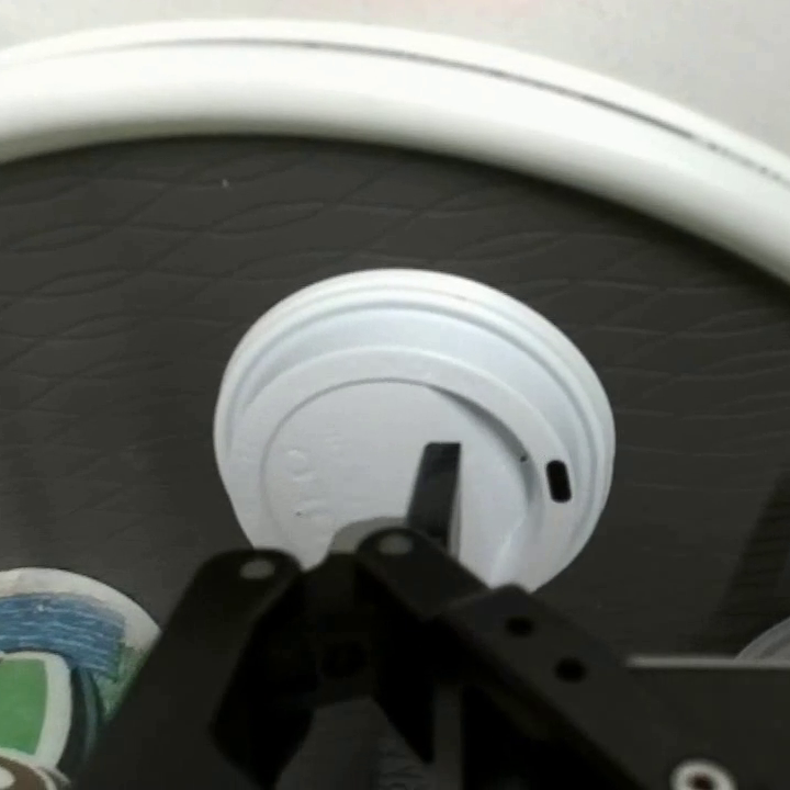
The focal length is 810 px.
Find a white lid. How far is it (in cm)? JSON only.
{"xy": [382, 363], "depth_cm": 15.8}
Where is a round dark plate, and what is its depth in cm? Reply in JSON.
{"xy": [65, 254], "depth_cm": 17.1}
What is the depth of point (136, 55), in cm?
14.7
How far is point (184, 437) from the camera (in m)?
0.194
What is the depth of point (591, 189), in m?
0.153
